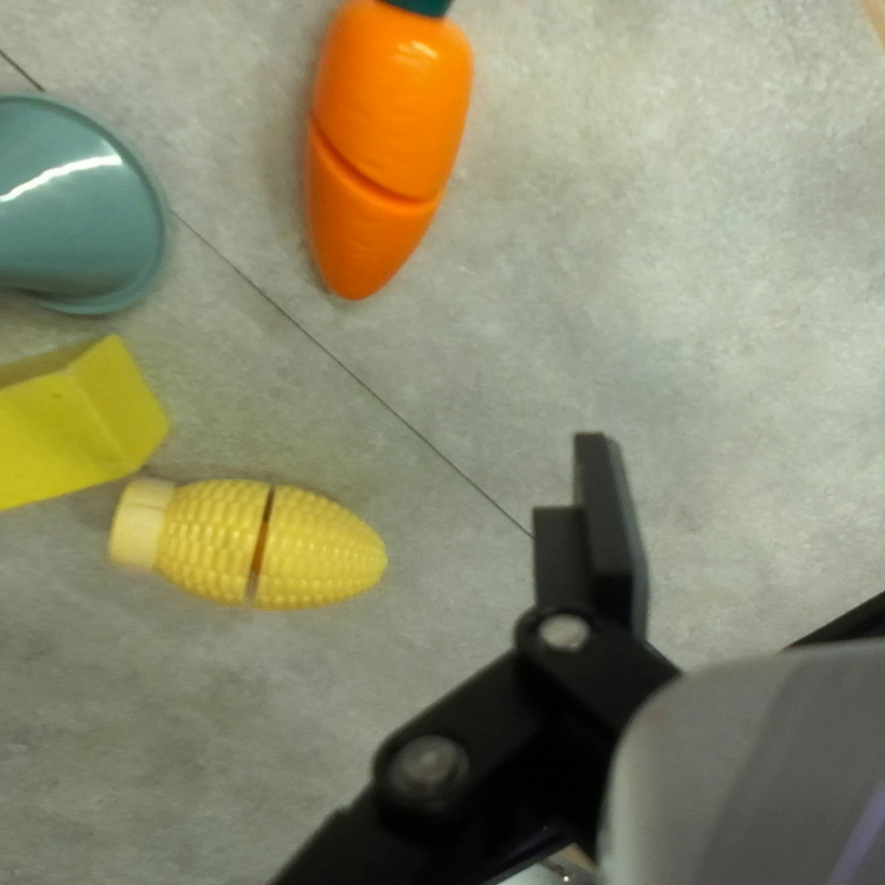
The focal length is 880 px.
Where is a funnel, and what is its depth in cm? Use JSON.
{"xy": [52, 205], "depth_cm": 19.7}
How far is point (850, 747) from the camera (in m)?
0.072
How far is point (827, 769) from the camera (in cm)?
7.1
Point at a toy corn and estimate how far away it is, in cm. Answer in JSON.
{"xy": [288, 546], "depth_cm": 25.1}
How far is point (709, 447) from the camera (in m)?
0.289
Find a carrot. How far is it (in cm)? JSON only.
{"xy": [391, 131], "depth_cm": 18.9}
